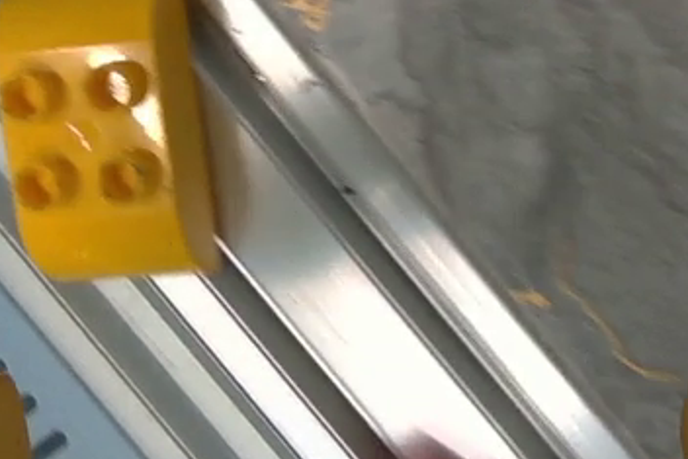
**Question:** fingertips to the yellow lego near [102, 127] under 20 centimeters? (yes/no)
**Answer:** Yes.

